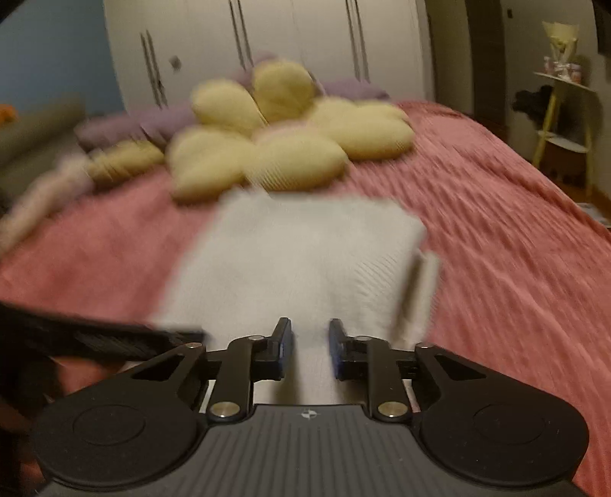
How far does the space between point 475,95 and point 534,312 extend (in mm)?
3844

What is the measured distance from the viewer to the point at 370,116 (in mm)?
473

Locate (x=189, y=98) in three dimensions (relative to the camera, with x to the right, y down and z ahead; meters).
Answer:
(-0.945, -1.262, 1.872)

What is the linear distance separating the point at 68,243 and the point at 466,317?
27.61 inches

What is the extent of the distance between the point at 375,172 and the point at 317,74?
1.75 m

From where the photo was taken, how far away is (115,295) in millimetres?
286

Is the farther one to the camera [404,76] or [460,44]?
[460,44]

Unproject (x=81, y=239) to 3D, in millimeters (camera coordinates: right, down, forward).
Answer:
(-476, -39, 458)

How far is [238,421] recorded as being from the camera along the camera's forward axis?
54mm

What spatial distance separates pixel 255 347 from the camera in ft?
0.31

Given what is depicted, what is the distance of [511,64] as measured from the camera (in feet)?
5.66

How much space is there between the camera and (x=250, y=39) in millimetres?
1562

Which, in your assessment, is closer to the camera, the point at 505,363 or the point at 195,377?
the point at 195,377

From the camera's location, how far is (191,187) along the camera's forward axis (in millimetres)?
425

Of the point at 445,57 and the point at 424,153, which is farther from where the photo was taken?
the point at 445,57

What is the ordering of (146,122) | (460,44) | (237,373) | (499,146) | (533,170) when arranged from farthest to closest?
(460,44)
(146,122)
(499,146)
(533,170)
(237,373)

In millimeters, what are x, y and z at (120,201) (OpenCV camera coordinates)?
(-472, -141, 592)

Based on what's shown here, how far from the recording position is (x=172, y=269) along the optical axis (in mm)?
304

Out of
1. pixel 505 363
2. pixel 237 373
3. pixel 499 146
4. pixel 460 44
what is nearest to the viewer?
pixel 237 373

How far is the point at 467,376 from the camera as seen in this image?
0.07 meters

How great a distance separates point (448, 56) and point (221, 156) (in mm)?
3728

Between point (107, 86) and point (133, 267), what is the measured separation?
2509 millimetres

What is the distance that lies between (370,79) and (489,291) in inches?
77.76
